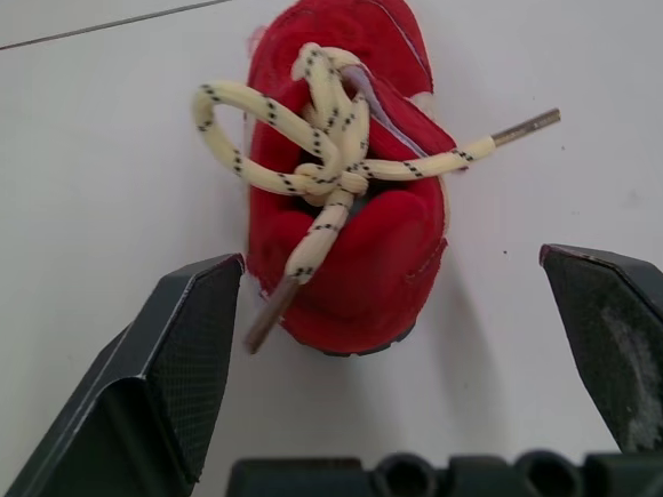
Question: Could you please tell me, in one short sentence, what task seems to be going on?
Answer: The robot seems to be working on tying or untying a shoelace.

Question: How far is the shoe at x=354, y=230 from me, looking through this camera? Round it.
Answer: 4 inches.

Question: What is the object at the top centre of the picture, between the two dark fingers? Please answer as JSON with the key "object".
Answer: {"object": "red shoe"}

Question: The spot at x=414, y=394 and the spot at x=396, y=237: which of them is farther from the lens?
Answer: The spot at x=414, y=394.

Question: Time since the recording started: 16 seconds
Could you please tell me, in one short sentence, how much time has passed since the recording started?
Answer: 16 seconds have passed since the recording started.

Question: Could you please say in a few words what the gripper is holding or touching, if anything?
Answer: Nothing; the gripper is open.

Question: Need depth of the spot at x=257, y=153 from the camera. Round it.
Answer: 4 inches.

